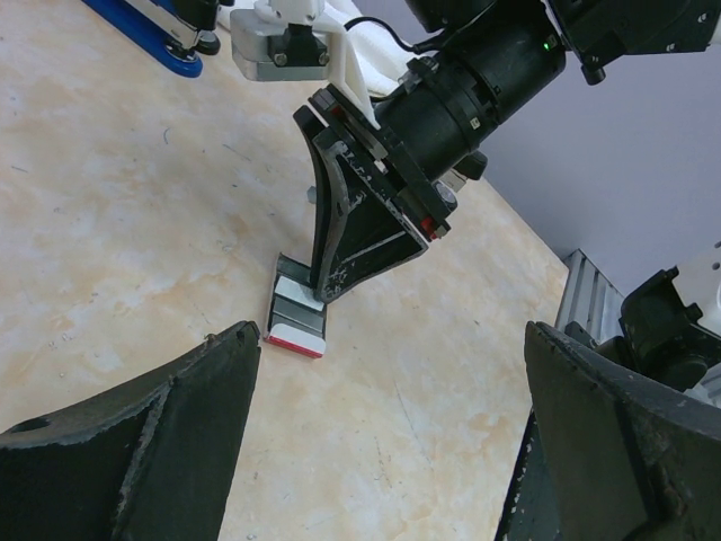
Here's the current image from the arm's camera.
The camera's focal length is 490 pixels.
What is the lateral distance, with direction, from the gripper tips to the stapler @ (171, 25)? (Unit: cm) Use a full sentence.
I need to move sideways to line up with the stapler @ (171, 25), and the move is 17.3 cm to the left.
With 60 cm more along my pointing direction, would I still be short of the stapler @ (171, 25)?
no
